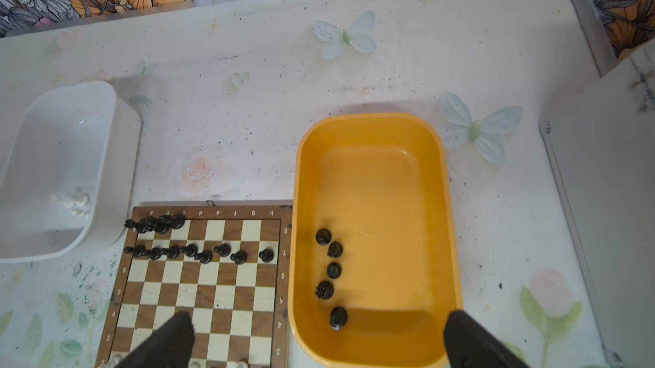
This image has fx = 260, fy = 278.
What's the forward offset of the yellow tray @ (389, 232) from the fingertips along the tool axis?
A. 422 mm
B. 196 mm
B
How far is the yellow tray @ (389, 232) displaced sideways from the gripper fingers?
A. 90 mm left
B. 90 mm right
B
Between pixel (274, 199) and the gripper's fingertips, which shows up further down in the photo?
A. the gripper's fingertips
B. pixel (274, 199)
A
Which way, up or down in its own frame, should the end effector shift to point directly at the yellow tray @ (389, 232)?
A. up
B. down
B
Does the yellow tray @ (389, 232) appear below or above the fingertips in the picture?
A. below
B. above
B
